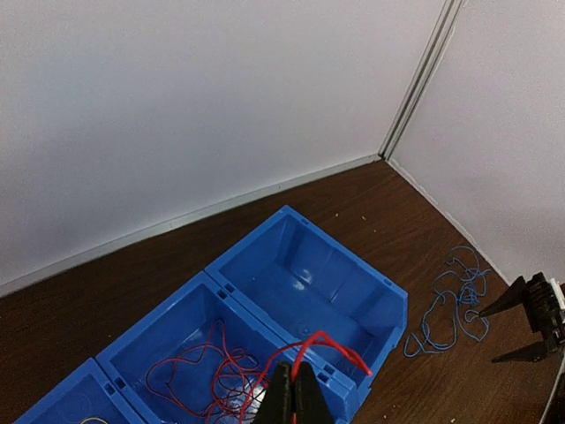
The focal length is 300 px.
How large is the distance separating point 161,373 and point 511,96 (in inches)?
31.53

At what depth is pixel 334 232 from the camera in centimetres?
54.8

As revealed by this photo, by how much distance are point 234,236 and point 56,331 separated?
32.9 cm

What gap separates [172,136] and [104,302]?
0.855 ft

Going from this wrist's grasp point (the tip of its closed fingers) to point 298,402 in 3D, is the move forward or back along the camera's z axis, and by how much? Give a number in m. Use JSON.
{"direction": "back", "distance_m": 0.024}

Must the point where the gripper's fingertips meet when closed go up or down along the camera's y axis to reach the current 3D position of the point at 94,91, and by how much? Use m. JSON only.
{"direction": "up", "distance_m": 0.203}

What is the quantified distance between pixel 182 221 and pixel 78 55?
323 millimetres

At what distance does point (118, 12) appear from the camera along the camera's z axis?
0.225 meters

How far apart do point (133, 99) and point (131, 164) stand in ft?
0.332

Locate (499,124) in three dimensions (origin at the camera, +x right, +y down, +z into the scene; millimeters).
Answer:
(464, -213, 525)

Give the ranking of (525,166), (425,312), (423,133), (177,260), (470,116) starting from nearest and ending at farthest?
(177,260)
(425,312)
(525,166)
(470,116)
(423,133)

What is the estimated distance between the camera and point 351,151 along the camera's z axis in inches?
28.27

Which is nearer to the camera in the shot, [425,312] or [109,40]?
[109,40]

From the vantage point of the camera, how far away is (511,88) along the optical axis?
1.540ft

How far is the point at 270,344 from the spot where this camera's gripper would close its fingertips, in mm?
205

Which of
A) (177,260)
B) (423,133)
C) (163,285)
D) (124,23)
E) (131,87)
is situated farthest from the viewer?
(423,133)

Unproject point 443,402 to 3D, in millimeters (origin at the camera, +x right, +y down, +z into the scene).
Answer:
(239, 282, 363)

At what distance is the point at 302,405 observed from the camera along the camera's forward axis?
0.066 m

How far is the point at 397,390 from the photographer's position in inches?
14.53

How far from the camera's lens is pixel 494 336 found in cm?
45.7

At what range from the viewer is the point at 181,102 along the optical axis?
36.0 cm

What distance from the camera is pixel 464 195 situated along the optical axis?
0.656 meters

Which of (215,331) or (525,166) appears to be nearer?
(215,331)

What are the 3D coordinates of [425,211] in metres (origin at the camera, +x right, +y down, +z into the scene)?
(0.323, -0.023, 0.657)

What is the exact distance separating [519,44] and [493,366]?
64.1 centimetres

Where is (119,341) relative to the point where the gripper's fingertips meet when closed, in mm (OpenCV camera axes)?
(-167, 64, 149)
